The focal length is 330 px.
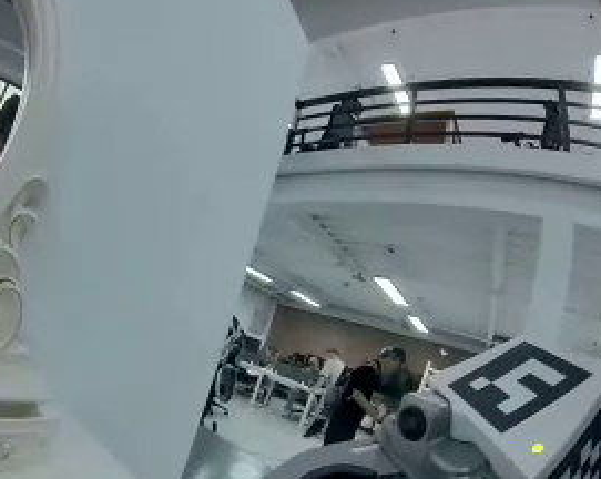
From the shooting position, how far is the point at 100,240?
0.546 metres

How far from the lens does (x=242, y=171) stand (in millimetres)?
889

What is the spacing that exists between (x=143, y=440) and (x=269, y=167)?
80.8cm

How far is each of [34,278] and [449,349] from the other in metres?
5.114

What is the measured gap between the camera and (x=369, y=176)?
283.1cm

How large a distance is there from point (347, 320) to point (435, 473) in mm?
4718

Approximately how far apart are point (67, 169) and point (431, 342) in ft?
16.616

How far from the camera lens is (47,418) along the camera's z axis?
29.5cm

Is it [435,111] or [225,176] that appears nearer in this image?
[225,176]

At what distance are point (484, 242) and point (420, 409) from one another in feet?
10.354

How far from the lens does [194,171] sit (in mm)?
745

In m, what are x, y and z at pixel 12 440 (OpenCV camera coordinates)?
(-0.330, 0.221, 0.242)

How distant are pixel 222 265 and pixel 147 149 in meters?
0.339

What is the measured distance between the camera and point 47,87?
17.52 inches

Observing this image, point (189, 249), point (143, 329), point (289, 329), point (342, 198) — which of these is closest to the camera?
point (143, 329)

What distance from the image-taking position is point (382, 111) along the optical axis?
325.4cm

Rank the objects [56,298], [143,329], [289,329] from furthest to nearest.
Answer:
1. [289,329]
2. [143,329]
3. [56,298]

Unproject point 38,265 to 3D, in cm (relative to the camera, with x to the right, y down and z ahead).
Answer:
(-41.3, 1.6, 43.7)

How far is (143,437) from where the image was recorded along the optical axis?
24.65 inches

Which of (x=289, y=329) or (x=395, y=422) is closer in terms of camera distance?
(x=395, y=422)

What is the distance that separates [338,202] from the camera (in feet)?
9.676

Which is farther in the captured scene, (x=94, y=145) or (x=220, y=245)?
(x=220, y=245)

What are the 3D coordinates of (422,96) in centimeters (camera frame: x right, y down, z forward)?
(111.8, -129.8, 320.6)
